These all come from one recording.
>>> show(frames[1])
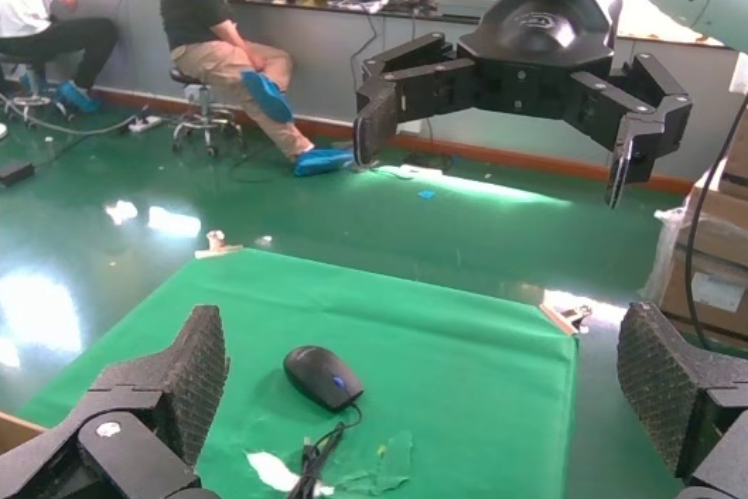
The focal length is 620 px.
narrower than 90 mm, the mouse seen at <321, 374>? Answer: Yes
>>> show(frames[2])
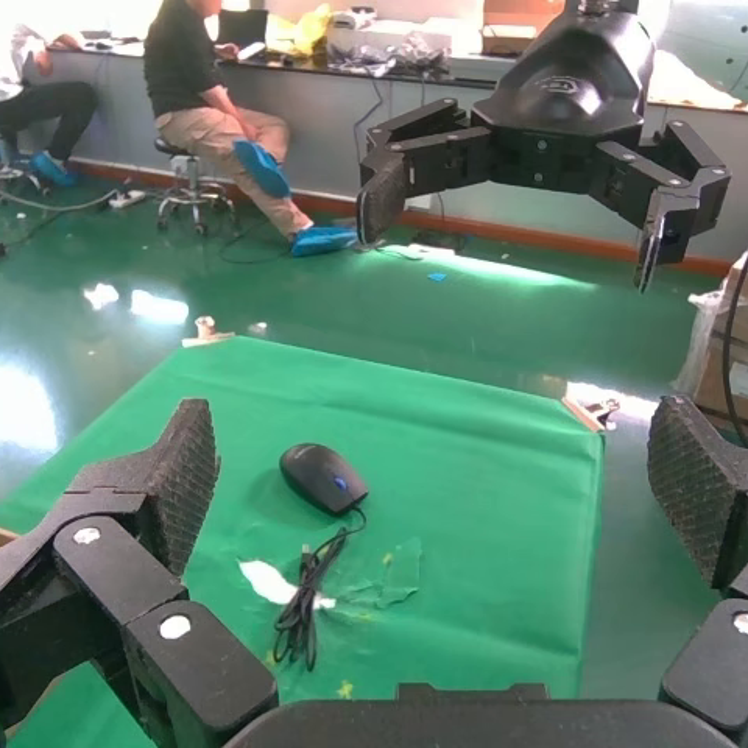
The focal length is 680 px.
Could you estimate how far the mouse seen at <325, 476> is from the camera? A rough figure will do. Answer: 741 mm
